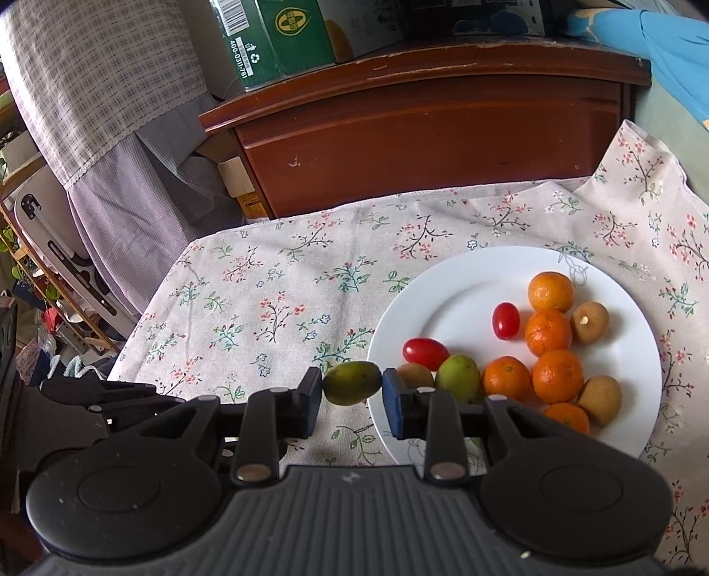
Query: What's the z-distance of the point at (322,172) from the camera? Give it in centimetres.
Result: 35.8 centimetres.
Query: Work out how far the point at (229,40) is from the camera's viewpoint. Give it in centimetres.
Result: 24.6 centimetres.
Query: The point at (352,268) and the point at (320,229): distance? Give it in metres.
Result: 0.078 metres.
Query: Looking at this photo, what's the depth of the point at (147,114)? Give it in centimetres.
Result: 43.0 centimetres.
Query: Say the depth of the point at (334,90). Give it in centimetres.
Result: 26.8 centimetres.
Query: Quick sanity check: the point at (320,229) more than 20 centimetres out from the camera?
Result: Yes.
